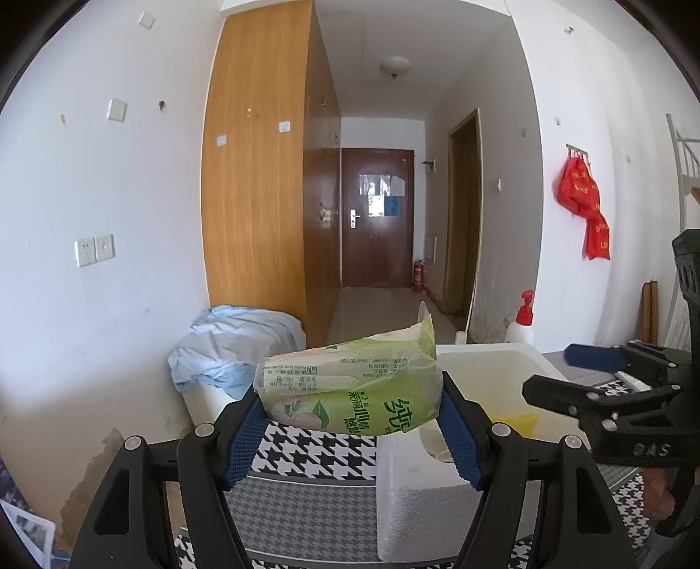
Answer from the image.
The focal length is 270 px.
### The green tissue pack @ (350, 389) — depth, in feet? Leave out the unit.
0.3

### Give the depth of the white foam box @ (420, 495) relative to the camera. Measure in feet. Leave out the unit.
0.4

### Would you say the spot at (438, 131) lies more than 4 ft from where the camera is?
Yes.

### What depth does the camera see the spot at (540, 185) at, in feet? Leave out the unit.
3.6

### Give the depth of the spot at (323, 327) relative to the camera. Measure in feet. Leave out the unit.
6.9

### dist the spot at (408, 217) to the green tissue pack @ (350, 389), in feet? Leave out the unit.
12.8

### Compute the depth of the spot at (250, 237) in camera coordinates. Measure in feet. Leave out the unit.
4.3

